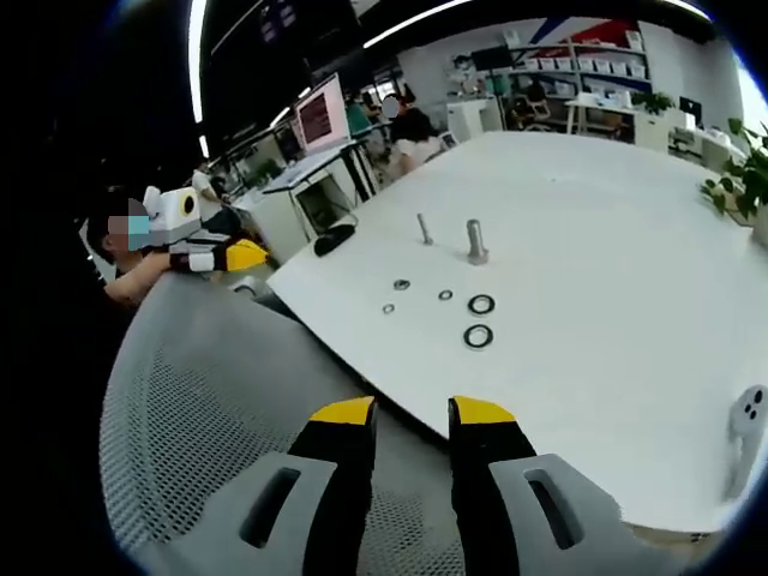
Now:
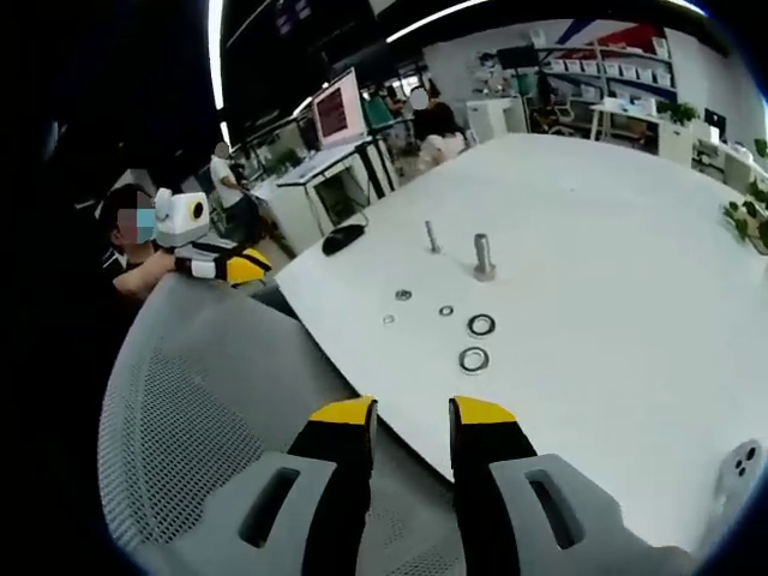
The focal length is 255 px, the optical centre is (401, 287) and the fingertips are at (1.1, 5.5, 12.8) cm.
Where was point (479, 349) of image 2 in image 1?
[482, 327]
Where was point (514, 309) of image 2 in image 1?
[510, 287]
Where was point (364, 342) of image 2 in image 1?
[366, 332]
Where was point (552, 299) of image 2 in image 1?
[545, 276]
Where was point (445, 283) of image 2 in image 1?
[441, 270]
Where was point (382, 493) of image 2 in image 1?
[387, 477]
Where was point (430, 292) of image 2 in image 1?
[427, 280]
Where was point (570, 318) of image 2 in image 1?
[564, 292]
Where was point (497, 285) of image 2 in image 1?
[492, 267]
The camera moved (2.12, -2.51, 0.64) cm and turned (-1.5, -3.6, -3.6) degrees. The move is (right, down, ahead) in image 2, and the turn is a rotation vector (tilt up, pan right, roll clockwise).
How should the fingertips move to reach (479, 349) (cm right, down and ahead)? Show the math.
In image 1: (482, 327)
Lens distortion: too large to triangulate
Depth by eye ≈ 27.7 cm
Right of the camera ≈ 9.0 cm
Down from the camera ≈ 7.2 cm
From the fingertips = (right, down, depth) - fingertips = (9.0, 7.2, 27.7) - (1.1, 5.5, 12.8) = (7.9, 1.7, 14.9) cm
Between the fingers? no
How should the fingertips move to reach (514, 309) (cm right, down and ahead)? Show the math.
In image 1: (510, 287)
Lens distortion: small
With the camera's turn undone = (510, 287) rotated by (1.5, 3.6, 3.6) degrees = (529, 288)
Disparity in y = 288 - 309 = -21 px
Pixels from centre = 288 - 287 = 1 px
Depth = (focal length * move down - pixels from centre * move ahead) / disparity = (255 * (-2.51) - 1 * 0.64) / (-21) = (-640.05 - 0.64) / (-21) = -640.69 / (-21) = 30.5 cm
Right of the camera ≈ 14.6 cm
Down from the camera ≈ 2.8 cm
From the fingertips = (right, down, depth) - fingertips = (14.6, 2.8, 30.5) - (1.1, 5.5, 12.8) = (13.5, -2.7, 17.7) cm
Between the fingers? no
